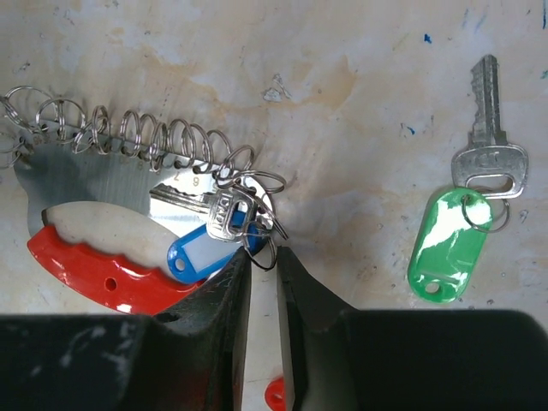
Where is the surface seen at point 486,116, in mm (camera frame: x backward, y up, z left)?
(-125, 34, -80)

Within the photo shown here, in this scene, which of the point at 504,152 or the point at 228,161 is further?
the point at 228,161

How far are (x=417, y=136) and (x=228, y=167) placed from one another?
0.267ft

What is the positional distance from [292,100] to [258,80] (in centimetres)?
1.8

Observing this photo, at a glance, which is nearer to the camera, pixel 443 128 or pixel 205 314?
pixel 205 314

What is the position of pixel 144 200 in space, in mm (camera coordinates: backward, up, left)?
(-168, 4, 65)

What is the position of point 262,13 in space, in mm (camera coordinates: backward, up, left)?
(-140, 82, 5)

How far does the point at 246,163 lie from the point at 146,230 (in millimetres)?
64

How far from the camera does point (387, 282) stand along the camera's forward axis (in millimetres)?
144

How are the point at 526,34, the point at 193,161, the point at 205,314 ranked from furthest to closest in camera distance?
the point at 193,161, the point at 526,34, the point at 205,314

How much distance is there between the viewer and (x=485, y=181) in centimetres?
12.7

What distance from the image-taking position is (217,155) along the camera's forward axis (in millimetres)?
155

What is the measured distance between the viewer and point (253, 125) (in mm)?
148

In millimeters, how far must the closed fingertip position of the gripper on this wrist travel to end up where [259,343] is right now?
49

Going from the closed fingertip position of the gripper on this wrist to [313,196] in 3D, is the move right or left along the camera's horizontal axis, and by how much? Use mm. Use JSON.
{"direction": "right", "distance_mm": 21}

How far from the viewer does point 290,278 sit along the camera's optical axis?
102 millimetres

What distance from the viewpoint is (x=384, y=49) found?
0.428 feet

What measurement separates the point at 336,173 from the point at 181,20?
0.098 metres

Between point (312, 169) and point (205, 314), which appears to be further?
point (312, 169)

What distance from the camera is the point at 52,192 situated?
18.2 cm

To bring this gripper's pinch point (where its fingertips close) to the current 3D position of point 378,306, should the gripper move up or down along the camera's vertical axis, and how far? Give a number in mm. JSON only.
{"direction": "down", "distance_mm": 23}

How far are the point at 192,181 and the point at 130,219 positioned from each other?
0.136 feet

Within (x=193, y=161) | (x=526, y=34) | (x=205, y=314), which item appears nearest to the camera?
(x=205, y=314)

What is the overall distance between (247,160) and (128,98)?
2.68 inches

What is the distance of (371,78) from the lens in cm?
13.3

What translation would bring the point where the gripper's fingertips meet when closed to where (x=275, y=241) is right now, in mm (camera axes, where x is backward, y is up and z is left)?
(-5, 5, -4)

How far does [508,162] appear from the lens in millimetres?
125
